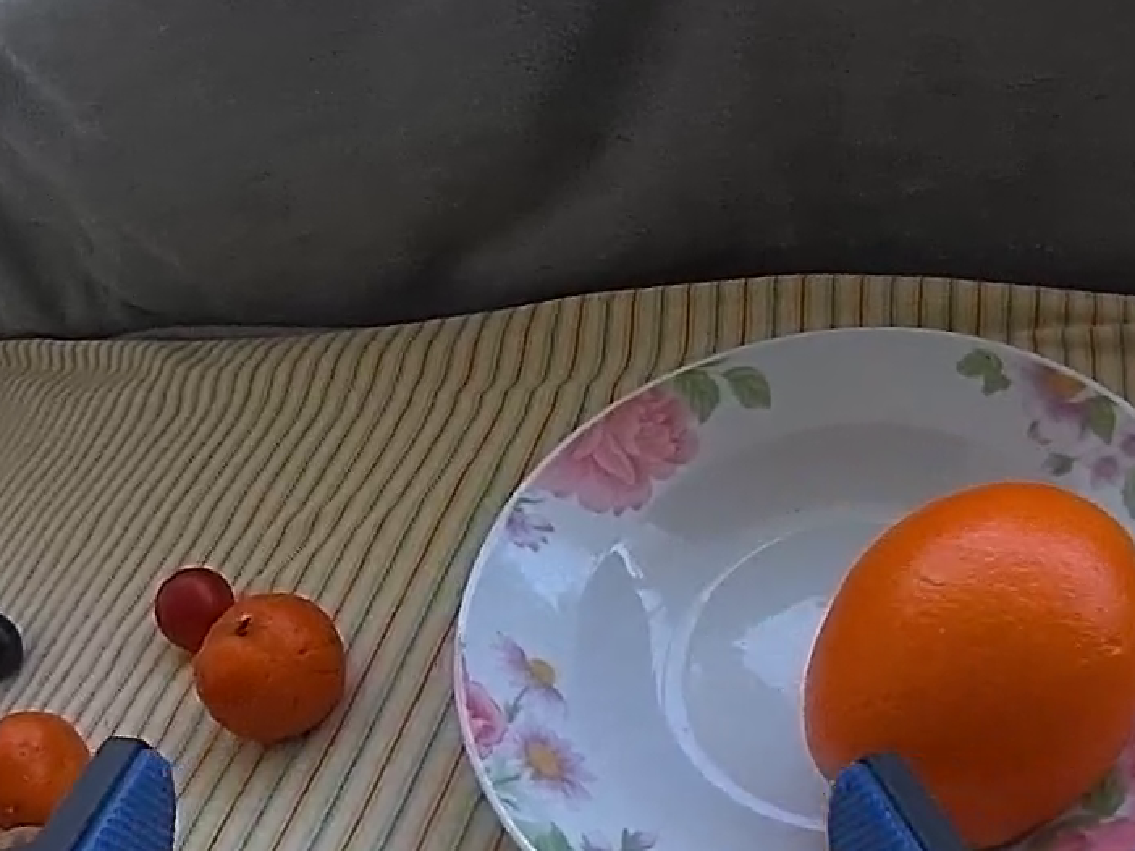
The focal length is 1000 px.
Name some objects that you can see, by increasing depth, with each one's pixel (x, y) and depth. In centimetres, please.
- large orange fruit: [270, 668]; 24.4 cm
- red cherry tomato: [188, 602]; 28.7 cm

